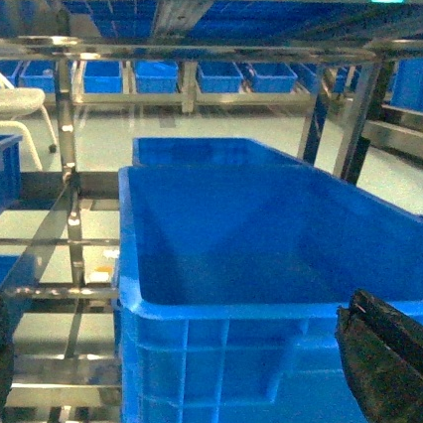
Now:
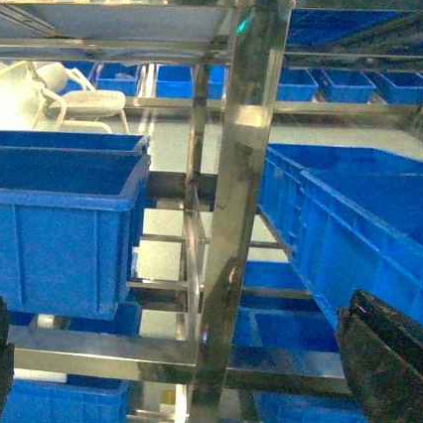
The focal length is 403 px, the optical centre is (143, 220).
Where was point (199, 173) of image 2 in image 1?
[76, 171]
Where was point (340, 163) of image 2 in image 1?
[215, 155]
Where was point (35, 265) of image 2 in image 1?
out of view
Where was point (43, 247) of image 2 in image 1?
out of view
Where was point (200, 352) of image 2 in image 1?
out of view
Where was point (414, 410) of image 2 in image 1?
on the gripper
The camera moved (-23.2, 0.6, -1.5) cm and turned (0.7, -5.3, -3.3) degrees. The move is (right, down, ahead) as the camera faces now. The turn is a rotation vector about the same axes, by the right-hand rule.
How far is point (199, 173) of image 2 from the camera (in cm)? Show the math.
Same point in image 1: (76, 171)
Lens distortion: small
Without the rotation = (76, 171) rotated by (-0.7, 5.3, 3.3) degrees = (117, 174)
Shift in x = 117 - 199 = -82 px
Pixels from centre = 117 - 143 = -26 px
Depth = (focal length * move right - pixels from centre * move ahead) / shift = (403 * (-23.2) - (-26) * (-1.5)) / (-82) = (-9349.6 - 39) / (-82) = -9388.6 / (-82) = 114.5 cm
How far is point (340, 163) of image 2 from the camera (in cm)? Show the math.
Same point in image 1: (215, 155)
Lens distortion: small
Without the rotation = (215, 155) rotated by (-0.7, 5.3, 3.3) degrees = (258, 164)
Shift in x = 258 - 340 = -82 px
Pixels from centre = 258 - 143 = 115 px
Depth = (focal length * move right - pixels from centre * move ahead) / shift = (403 * (-23.2) - 115 * (-1.5)) / (-82) = (-9349.6 - (-172.5)) / (-82) = -9177.1 / (-82) = 111.9 cm
